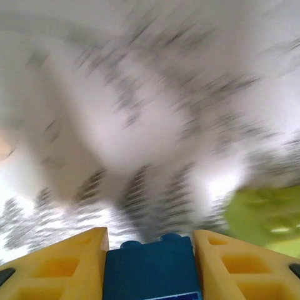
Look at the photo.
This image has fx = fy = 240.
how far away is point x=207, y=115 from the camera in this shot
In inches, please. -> About 3.6 inches from the camera.
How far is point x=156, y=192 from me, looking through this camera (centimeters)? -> It's roughly 10.8 centimeters from the lens.
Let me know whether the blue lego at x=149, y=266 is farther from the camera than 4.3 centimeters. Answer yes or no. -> Yes.
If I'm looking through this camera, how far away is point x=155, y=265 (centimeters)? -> The camera is 8.0 centimeters from point x=155, y=265.
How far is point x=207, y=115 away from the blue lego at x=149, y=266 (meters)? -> Approximately 0.057 meters.
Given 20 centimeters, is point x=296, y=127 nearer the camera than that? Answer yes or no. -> Yes.
